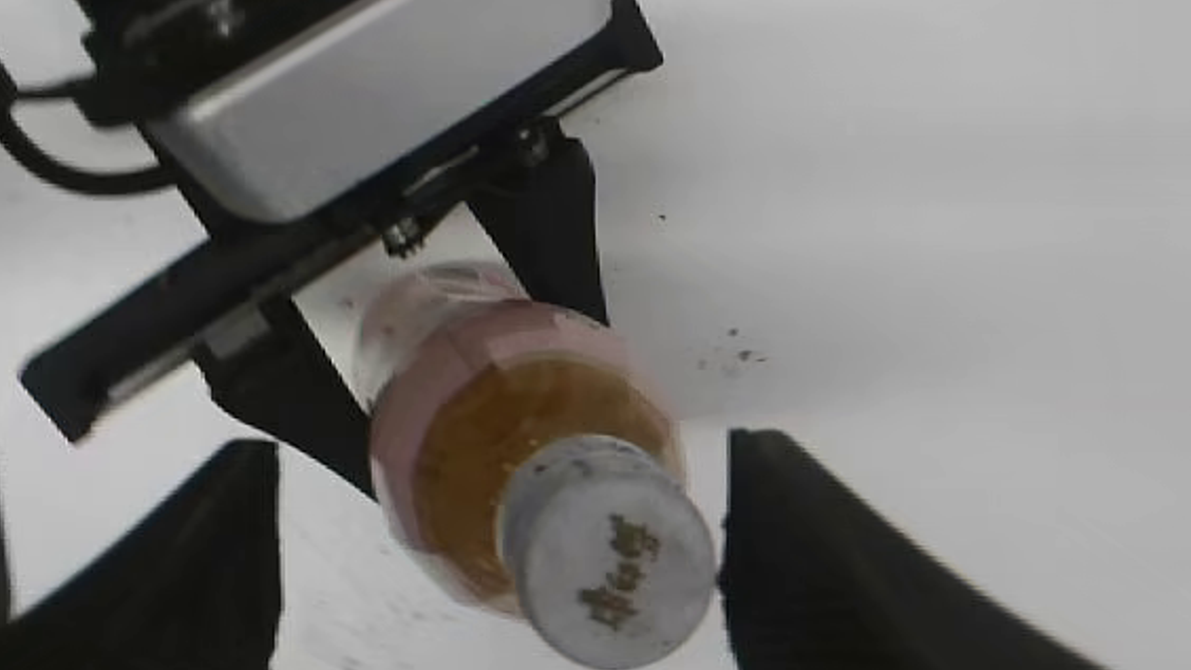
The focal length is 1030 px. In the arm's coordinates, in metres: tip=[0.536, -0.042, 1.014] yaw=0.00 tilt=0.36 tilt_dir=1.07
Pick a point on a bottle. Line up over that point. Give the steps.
Bottle: pixel (526, 463)
Going straight down, the gripper lands at: (435, 393)
Gap right in the picture ≈ 0.011 m
Gap up in the picture ≈ -0.005 m
Picture right, in the arm's axes = (cos(yaw), sin(yaw)) = (cos(0.00), sin(0.00)) = (1.000, 0.000)
Picture up, in the arm's axes = (-sin(yaw), cos(yaw)) = (0.000, 1.000)
Move = gap right * picture right + gap up * picture up = 0.011 * (1.000, 0.000) + (-0.005) * (0.000, 1.000) = (0.011, -0.005) m
Goal = tip + move = (0.536, -0.042) + (0.011, -0.005) = (0.547, -0.047) m
Distance to move = sqrt(0.011^2 + (-0.005)^2) = 0.012 m
Already lined up (within 0.02 m)? 0.012 < 0.02, so yes
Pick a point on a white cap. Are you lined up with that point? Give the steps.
White cap: pixel (607, 546)
Going straight down, the gripper lands at: (435, 393)
Gap right in the picture ≈ 0.019 m
Gap up in the picture ≈ -0.013 m
Picture right, in the arm's axes = (cos(yaw), sin(yaw)) = (cos(0.00), sin(0.00)) = (1.000, 0.000)
Picture up, in the arm's axes = (-sin(yaw), cos(yaw)) = (0.000, 1.000)
Move = gap right * picture right + gap up * picture up = 0.019 * (1.000, 0.000) + (-0.013) * (0.000, 1.000) = (0.019, -0.013) m
Goal = tip + move = (0.536, -0.042) + (0.019, -0.013) = (0.555, -0.055) m
Distance to move = sqrt(0.019^2 + (-0.013)^2) = 0.023 m
Lined up (within 0.02 m)? 0.023 >= 0.02, so no
